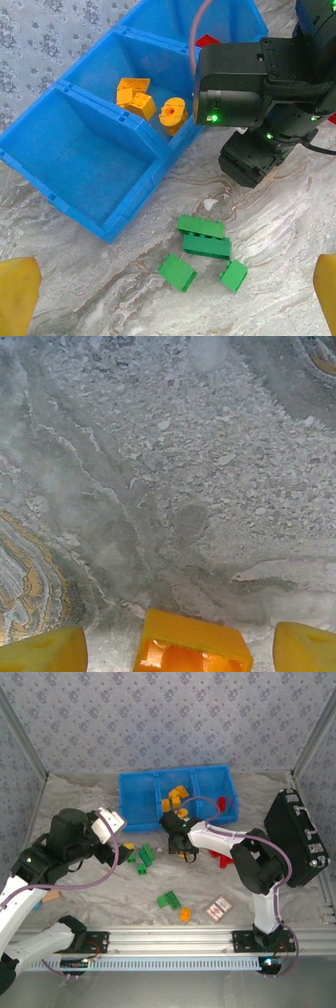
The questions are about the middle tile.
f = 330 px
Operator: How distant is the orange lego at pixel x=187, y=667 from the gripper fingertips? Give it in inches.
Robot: 0.3
